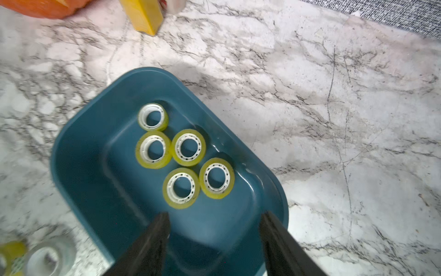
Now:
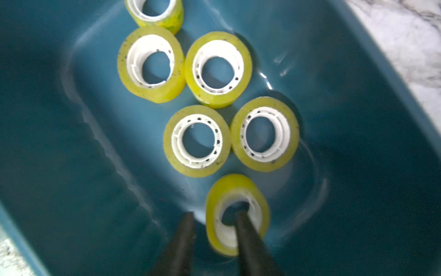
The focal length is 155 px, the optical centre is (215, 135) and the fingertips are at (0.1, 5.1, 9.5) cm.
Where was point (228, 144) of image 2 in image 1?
[198, 186]
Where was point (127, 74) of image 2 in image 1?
[140, 157]
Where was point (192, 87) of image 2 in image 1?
[175, 158]
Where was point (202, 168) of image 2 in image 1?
[185, 202]
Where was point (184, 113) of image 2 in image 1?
[172, 173]
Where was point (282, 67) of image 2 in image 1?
[221, 141]
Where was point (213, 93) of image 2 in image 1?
[187, 160]
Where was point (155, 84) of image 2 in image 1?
[155, 160]
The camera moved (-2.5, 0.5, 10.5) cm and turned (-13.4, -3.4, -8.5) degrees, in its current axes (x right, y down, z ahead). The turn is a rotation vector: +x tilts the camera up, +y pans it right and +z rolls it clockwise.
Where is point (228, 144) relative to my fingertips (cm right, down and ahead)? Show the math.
In image 1: (198, 186)
Lens distortion: small
Without the rotation = (198, 186) rotated by (13.4, 3.4, 8.5) degrees = (203, 146)
Shift in x = 203 - 228 = -25 px
Pixels from centre = 203 - 215 = -12 px
Depth = (focal length * move right - pixels from centre * move ahead) / shift = (155 * (-2.5) - (-12) * 10.5) / (-25) = (-387.5 - (-126)) / (-25) = -261.5 / (-25) = 10.5 cm
Right of the camera = (x - centre x) * depth / focal length = (228 - 215) * 10.5 / 155 = 0.9 cm
Down from the camera = (y - centre y) * depth / focal length = (144 - 135) * 10.5 / 155 = 0.6 cm
Offset = (right, down, depth) - fingertips = (0.9, 0.6, 10.5) - (0.1, 5.1, 9.5) = (0.8, -4.5, 1.0) cm
If I closed now, would that point be between the fingertips? no
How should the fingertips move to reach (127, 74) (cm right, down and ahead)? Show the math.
In image 1: (140, 157)
Lens distortion: small, but non-square pixels can throw off triangulation
Estimated depth: about 11.0 cm
Right of the camera: about -6.2 cm
Down from the camera: about -4.0 cm
Offset = (right, down, depth) - fingertips = (-6.2, -4.0, 11.0) - (0.1, 5.1, 9.5) = (-6.3, -9.1, 1.5) cm
If I closed now, would that point be between the fingertips? no
